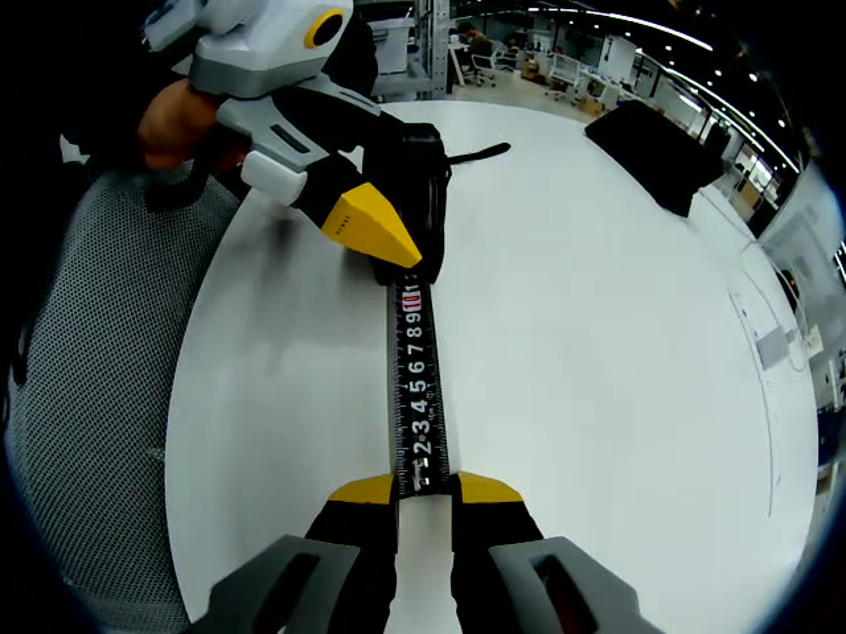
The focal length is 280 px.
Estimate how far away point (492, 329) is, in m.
0.160
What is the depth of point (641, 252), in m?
0.190
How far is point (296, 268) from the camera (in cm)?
18.6
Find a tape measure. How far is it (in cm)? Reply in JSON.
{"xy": [418, 428], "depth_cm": 11.5}
